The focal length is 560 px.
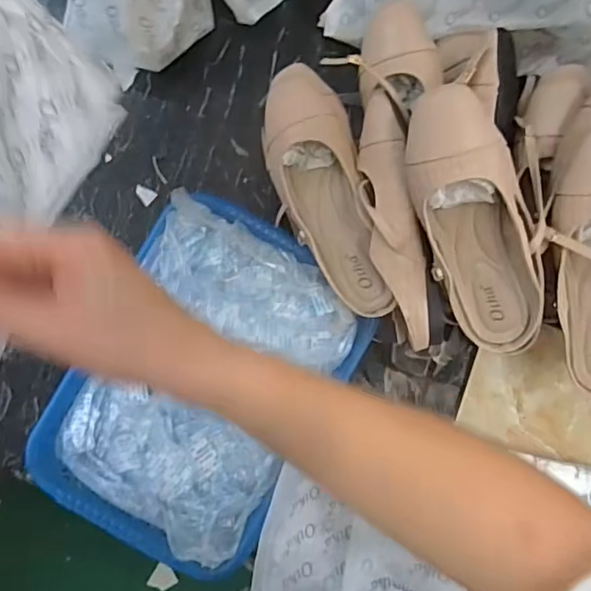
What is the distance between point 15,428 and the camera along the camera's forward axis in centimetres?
62.5

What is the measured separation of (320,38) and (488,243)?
0.323 meters

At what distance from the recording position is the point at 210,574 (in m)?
0.536

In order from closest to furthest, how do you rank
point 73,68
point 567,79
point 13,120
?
point 13,120 → point 73,68 → point 567,79

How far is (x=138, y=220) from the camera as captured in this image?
0.644 metres

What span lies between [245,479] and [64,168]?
1.107ft

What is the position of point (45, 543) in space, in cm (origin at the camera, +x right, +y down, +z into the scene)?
(-61.0, 60.5, 135.7)

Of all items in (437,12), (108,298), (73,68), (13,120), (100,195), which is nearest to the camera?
(108,298)

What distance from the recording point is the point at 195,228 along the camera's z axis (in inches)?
21.39

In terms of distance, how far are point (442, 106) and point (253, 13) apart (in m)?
0.304

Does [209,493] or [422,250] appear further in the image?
[209,493]

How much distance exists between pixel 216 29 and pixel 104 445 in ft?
1.578

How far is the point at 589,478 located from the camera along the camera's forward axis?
0.562m

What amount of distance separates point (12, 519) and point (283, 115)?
127.6cm

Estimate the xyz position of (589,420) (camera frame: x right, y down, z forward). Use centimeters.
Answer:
(31.4, 13.3, 59.4)

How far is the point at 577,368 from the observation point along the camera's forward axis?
1.670ft

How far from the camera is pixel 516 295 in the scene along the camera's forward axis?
1.615 ft

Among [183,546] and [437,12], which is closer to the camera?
[183,546]

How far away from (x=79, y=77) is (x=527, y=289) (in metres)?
0.401

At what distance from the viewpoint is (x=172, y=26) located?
605mm

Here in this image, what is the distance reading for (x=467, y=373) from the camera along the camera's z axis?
0.611 meters

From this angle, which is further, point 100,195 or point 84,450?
point 100,195

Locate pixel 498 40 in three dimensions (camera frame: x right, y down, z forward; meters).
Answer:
(0.180, -0.227, 0.495)
